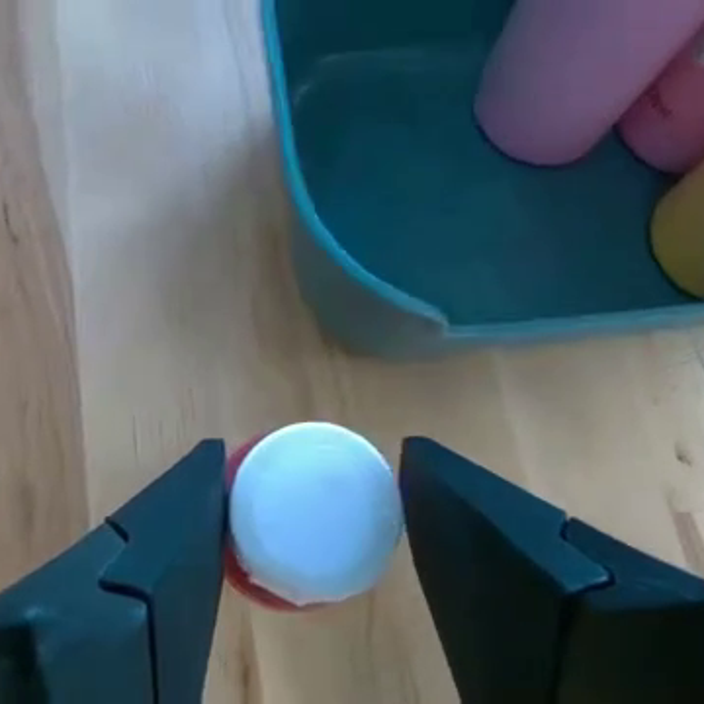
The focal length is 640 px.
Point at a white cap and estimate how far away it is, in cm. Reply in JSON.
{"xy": [315, 497], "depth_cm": 9.8}
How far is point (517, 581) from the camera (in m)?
0.069
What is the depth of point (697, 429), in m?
0.204
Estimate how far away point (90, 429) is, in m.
0.195
